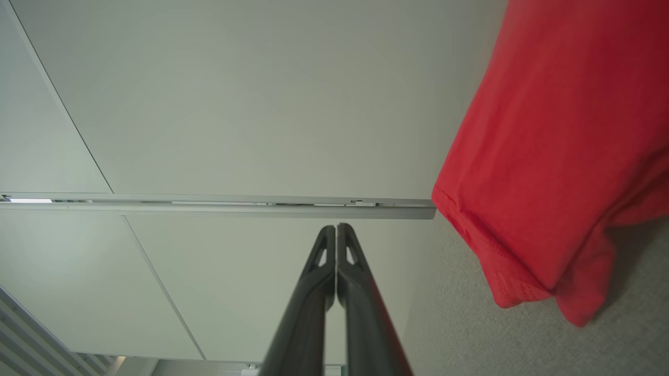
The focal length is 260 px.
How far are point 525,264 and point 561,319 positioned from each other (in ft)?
0.199

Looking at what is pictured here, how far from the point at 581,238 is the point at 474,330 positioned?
19.9 centimetres

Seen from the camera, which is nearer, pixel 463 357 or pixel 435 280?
pixel 463 357

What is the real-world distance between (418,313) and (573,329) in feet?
1.134

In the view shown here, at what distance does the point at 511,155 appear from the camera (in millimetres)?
166

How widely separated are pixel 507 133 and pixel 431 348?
369 millimetres

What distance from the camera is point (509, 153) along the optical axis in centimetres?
16.7

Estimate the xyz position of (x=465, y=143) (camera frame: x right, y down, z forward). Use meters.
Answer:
(0.110, -0.053, 0.213)

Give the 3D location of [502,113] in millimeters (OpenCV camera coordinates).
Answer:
(117, -66, 176)

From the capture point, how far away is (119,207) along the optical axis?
70.4cm

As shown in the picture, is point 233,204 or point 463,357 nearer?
point 463,357

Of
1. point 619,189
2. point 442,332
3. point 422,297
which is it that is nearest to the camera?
point 619,189

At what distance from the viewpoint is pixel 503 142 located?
172mm

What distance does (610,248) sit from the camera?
125 mm

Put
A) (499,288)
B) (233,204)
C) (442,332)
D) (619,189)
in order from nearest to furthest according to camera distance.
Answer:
(619,189) → (499,288) → (442,332) → (233,204)

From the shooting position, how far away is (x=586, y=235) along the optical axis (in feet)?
0.403

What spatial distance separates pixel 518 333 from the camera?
0.213 meters

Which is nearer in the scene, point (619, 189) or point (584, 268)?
point (619, 189)

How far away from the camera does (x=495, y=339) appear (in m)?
0.244

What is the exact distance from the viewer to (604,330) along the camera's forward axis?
0.143 meters

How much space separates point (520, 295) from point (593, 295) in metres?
0.037

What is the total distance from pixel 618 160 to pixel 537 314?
144mm

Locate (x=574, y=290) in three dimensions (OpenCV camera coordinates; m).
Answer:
(0.141, 0.048, 0.144)
